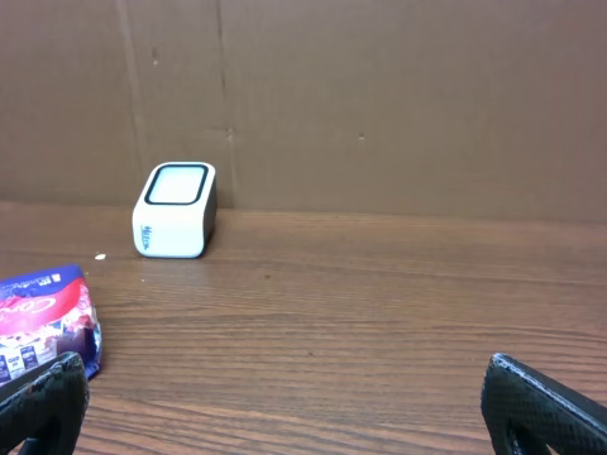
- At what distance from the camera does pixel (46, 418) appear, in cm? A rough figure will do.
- Looks like 8 cm.
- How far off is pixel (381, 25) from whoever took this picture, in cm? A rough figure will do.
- That's 53 cm.
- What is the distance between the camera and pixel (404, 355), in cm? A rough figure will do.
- 36 cm, roughly.
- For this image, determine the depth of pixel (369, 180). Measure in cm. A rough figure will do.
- Somewhere near 62 cm.
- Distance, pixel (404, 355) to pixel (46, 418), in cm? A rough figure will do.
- That's roughly 32 cm.
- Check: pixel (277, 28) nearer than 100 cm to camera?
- yes
